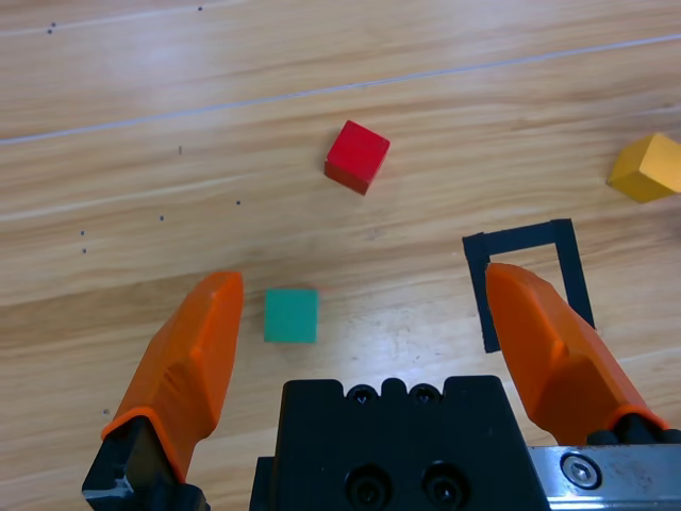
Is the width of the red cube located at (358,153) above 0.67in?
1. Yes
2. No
1. Yes
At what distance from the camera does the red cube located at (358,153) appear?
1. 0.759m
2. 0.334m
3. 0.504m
2. 0.334m
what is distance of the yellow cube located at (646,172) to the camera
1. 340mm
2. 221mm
1. 340mm
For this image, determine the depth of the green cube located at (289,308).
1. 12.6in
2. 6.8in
1. 12.6in
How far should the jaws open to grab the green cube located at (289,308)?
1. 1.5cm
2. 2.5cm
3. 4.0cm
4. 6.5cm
3. 4.0cm
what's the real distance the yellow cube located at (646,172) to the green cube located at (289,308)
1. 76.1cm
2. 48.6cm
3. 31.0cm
3. 31.0cm
